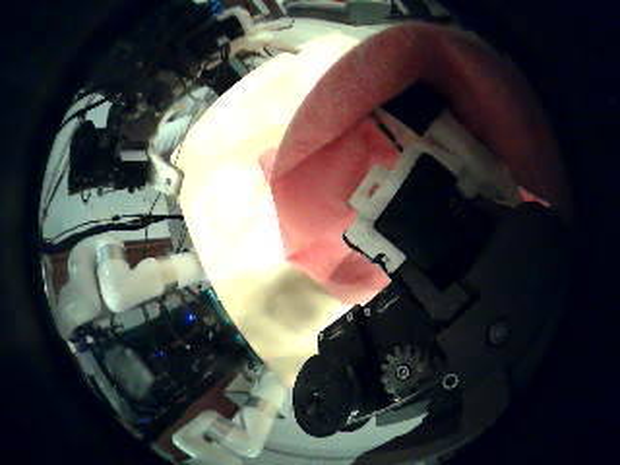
distance between the spot at [221, 312] and the spot at [285, 328] (millimeters) = 254
distance between the spot at [229, 186] and the spot at [208, 316] (millimeters) = 476
Euclidean distance the spot at [221, 252] to the spot at [239, 289] (millimeters) = 97
